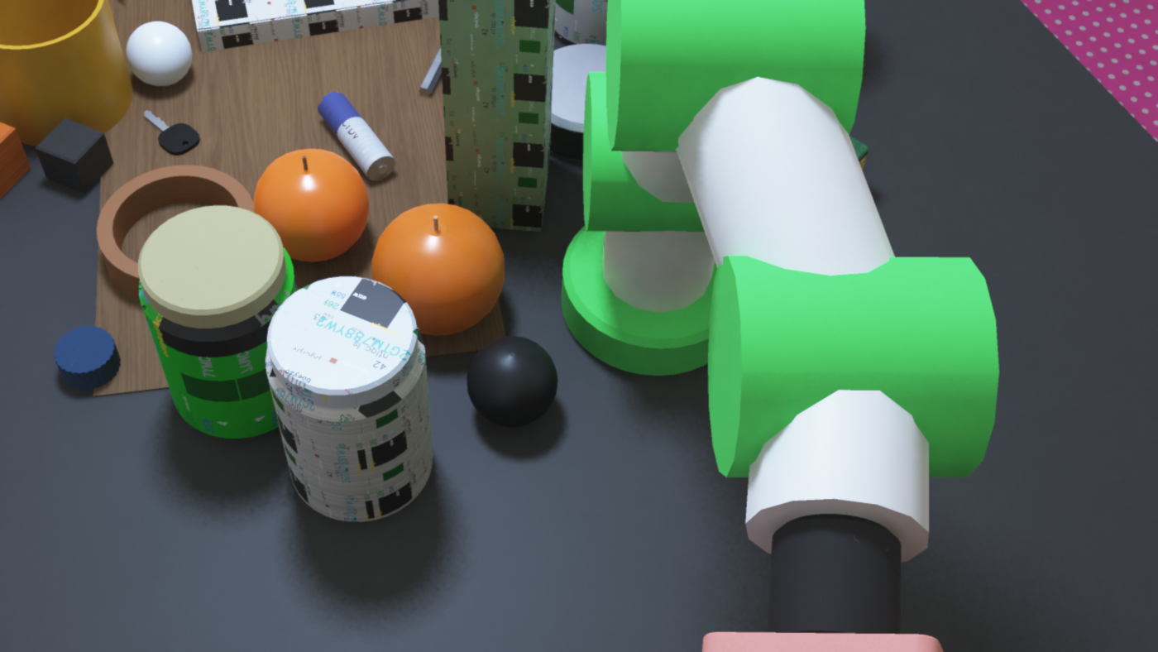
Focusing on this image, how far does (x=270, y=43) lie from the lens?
3.247 feet

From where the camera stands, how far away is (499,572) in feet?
2.460

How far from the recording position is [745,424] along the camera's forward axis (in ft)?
1.642

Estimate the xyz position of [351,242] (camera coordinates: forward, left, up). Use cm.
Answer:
(85.2, 13.8, 5.1)

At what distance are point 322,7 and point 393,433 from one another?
0.405 metres

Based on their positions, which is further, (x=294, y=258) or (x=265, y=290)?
(x=294, y=258)

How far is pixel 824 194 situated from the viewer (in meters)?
0.523

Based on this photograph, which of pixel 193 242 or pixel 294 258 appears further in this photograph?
pixel 294 258

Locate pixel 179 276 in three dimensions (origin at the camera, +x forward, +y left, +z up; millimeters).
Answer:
(711, 203, 25)

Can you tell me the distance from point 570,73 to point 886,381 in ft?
1.606

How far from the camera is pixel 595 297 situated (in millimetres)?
821

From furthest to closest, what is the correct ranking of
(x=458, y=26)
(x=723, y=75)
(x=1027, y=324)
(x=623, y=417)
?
(x=1027, y=324) > (x=623, y=417) > (x=458, y=26) > (x=723, y=75)

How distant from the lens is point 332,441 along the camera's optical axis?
69.4cm

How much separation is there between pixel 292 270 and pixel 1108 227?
1.742ft

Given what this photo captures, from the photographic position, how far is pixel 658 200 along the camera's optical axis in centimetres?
72.7

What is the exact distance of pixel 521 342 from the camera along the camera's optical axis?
78.2 cm

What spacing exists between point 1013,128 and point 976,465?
0.512m
